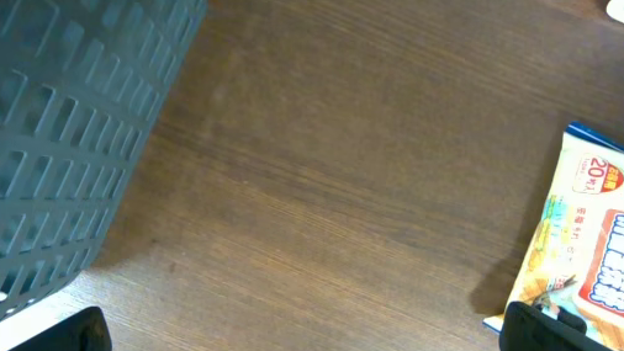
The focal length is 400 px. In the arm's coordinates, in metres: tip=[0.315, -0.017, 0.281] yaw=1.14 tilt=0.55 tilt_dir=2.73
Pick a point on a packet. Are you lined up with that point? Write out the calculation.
Packet: pixel (607, 272)
Where the gripper would land: (309, 248)
Offset right in the picture ≈ 0.270 m
Offset up in the picture ≈ -0.018 m
Picture right, in the arm's axes = (cos(yaw), sin(yaw)) = (cos(1.14), sin(1.14)) = (0.418, 0.909)
Picture up, in the arm's axes = (-sin(yaw), cos(yaw)) = (-0.909, 0.418)
Move = offset right × picture right + offset up × picture up = 0.270 × (0.418, 0.909) + (-0.018) × (-0.909, 0.418) = (0.129, 0.238) m
New position = tip + move = (0.315, -0.017) + (0.129, 0.238) = (0.444, 0.221) m
Distance to move = √(0.129² + 0.238²) = 0.271 m
Lined up (within 0.02 m)? 0.271 ≥ 0.02, so no
